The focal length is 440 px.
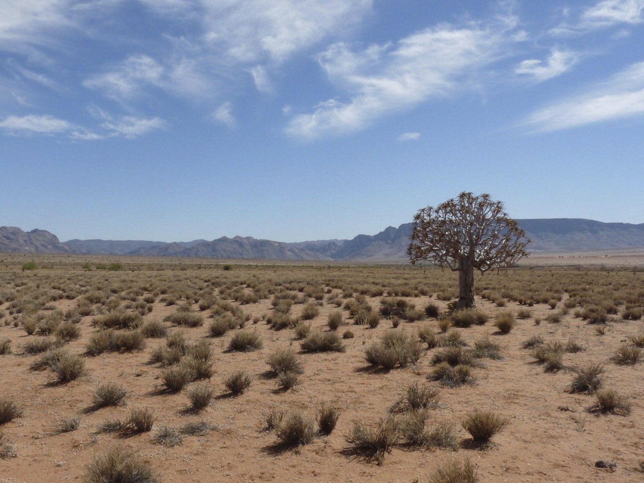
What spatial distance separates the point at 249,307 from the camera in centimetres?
2224

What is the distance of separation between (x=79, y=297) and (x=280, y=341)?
1559cm

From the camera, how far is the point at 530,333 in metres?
15.1

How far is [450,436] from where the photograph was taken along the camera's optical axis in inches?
254

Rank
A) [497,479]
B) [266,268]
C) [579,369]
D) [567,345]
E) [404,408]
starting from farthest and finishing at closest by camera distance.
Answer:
[266,268] → [567,345] → [579,369] → [404,408] → [497,479]

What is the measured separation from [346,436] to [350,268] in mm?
72803

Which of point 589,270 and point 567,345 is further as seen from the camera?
point 589,270

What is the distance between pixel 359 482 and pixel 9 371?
358 inches

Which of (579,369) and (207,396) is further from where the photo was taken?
(579,369)

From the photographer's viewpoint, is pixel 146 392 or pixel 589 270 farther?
pixel 589 270

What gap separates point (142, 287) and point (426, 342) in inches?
882

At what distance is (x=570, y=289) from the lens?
1166 inches

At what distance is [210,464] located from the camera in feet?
19.6

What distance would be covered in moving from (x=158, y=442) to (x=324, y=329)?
985cm

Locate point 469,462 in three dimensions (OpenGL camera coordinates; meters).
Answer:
(1.83, -2.74, -5.42)

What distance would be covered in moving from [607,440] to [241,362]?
802cm

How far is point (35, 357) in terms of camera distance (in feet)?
37.7

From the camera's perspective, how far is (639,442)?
6.45m

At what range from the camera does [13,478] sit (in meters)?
5.56

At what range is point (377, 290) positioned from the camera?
95.0ft

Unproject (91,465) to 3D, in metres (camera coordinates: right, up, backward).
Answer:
(-2.83, -2.76, -5.40)

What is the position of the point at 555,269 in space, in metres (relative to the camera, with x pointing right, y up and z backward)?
(38.26, -4.55, -71.71)

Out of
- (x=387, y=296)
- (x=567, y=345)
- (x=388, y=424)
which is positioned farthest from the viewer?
(x=387, y=296)
